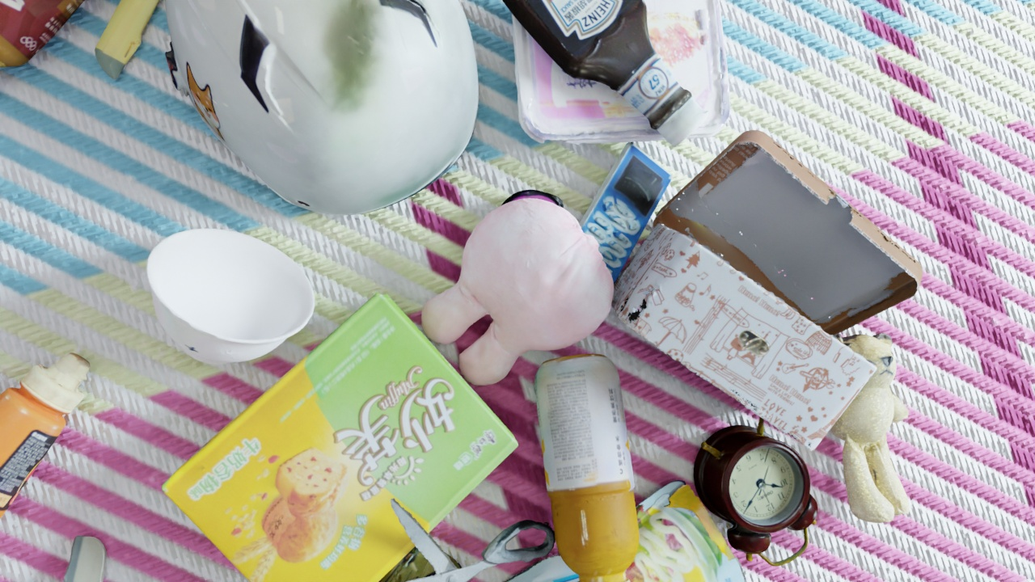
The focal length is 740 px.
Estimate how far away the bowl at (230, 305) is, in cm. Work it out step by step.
Edge pixels: (151, 295), (315, 295)
True span ~ 12.2 cm
Apparent span = 315 - 151 = 164 px
Distance = focal length * true span / apparent span = 740 * 12.2 / 164 = 55.0 cm
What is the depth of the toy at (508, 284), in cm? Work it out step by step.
Edge pixels: (434, 341), (574, 217)
True span ~ 14.6 cm
Apparent span = sqrt((574 - 434)**2 + (341 - 217)**2) = 187 px
Distance = focal length * true span / apparent span = 740 * 14.6 / 187 = 57.8 cm
